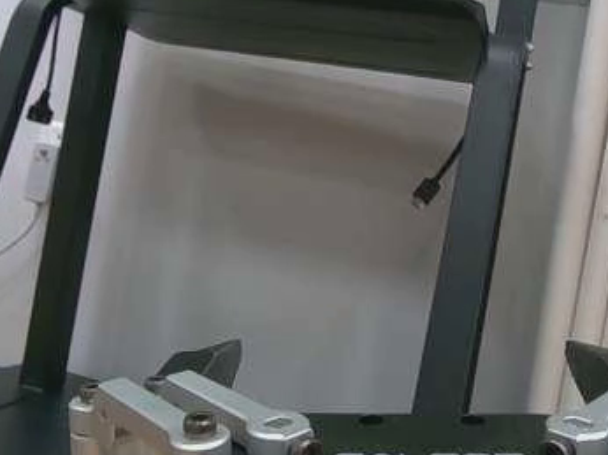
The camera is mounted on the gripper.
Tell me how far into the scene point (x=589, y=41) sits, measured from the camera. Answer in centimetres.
73.4 centimetres from the camera.
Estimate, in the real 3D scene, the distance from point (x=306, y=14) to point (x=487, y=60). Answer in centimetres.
I'd say 18.3 centimetres.
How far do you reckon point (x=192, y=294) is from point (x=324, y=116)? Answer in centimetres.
Roughly 31.2 centimetres in a straight line.
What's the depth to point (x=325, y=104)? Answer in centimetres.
Depth: 94.1 centimetres.
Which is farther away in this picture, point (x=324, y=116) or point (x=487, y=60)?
Point (x=324, y=116) is further away.
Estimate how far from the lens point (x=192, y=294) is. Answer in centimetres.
About 99.7 centimetres from the camera.
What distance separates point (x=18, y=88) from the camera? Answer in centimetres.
76.7 centimetres or so.
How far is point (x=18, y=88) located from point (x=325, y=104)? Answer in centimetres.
38.0 centimetres or so.
